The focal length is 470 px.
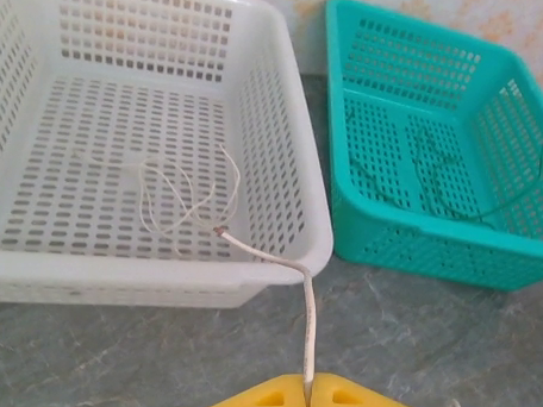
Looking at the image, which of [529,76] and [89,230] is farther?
[529,76]

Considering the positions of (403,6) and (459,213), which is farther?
(403,6)

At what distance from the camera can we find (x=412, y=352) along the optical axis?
37.6 cm

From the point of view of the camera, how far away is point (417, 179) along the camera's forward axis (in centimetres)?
52.7

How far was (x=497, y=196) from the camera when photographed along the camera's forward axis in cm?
51.9

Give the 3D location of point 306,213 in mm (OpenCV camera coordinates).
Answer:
(24, 7, 315)

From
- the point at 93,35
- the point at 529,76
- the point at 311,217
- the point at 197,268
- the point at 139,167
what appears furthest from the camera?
the point at 529,76

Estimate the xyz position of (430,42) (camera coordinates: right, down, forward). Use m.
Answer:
(0.199, -0.202, 0.583)

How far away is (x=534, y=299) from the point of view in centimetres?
45.0

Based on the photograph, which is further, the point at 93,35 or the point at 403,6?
the point at 403,6

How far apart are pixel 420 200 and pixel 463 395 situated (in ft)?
0.700

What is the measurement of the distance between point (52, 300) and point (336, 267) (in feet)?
0.747

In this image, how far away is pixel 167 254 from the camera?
0.378 meters

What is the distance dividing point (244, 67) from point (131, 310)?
287 mm

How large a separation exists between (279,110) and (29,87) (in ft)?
0.776

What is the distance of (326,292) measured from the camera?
398 millimetres

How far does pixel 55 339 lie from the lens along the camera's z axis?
0.319 metres

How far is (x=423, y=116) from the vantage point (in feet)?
2.037

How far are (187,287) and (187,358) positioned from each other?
9.8 centimetres

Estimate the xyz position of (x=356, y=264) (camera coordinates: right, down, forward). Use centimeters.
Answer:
(7.9, 5.6, 42.5)

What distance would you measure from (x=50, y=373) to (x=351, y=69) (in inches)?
18.86

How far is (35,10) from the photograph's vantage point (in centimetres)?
45.8

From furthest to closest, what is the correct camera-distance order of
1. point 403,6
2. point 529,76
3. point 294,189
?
1. point 403,6
2. point 529,76
3. point 294,189
